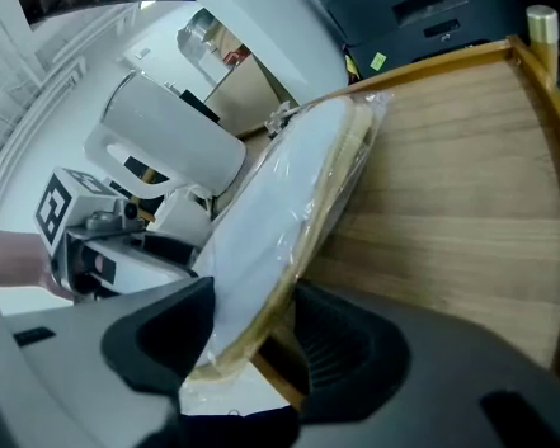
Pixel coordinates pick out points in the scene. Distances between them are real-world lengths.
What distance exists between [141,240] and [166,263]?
3.24 inches

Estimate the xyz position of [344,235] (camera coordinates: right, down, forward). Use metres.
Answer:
(0.049, 0.009, 0.144)

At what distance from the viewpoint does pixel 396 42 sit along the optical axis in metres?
0.35

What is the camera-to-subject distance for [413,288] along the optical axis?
9.9 cm

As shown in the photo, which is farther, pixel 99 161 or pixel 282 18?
pixel 282 18

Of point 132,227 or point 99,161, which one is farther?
point 99,161

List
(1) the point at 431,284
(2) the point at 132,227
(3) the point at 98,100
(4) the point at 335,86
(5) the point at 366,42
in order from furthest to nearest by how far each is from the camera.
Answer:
1. (3) the point at 98,100
2. (4) the point at 335,86
3. (5) the point at 366,42
4. (2) the point at 132,227
5. (1) the point at 431,284

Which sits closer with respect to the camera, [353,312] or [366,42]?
[353,312]

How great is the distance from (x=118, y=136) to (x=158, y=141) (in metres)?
0.07

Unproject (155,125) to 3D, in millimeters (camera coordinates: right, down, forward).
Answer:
(-194, -150, 237)

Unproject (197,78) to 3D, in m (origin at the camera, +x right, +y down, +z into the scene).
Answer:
(-1.315, -2.333, 2.369)

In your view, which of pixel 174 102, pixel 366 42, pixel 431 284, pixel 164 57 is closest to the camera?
pixel 431 284

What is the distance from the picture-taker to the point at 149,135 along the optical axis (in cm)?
23.9

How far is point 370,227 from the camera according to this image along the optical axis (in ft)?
0.43

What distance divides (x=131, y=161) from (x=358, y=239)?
54.8 centimetres

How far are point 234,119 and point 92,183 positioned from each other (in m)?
0.73

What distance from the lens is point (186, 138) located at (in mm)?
272

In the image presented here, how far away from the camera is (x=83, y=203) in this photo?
123 mm

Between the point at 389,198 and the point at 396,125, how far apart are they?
0.234 ft

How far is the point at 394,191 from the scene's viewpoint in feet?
0.42

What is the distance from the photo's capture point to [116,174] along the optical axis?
22.9 centimetres

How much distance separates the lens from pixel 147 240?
183 mm

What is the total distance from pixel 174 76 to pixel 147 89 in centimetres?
318.0
